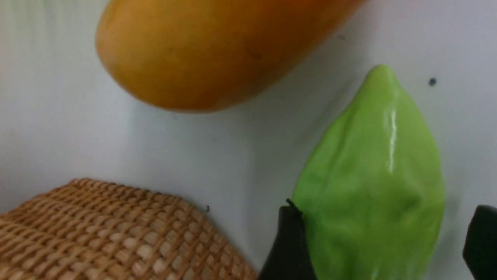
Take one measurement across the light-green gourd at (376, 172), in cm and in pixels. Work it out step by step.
Actual size ≈ 4.4 cm
Endpoints: (301, 172), (440, 172)
Size in pixels = 440 - 301 = 139 px
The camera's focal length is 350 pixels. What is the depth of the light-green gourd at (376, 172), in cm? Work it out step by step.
Depth = focal length · actual size / size in pixels = 350 · 4.4 / 139 = 11.1 cm
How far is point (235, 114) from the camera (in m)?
0.158
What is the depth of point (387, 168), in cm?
10.7
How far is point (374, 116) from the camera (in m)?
0.109
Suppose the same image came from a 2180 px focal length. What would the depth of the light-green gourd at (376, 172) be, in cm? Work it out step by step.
Depth = focal length · actual size / size in pixels = 2180 · 4.4 / 139 = 69.0 cm
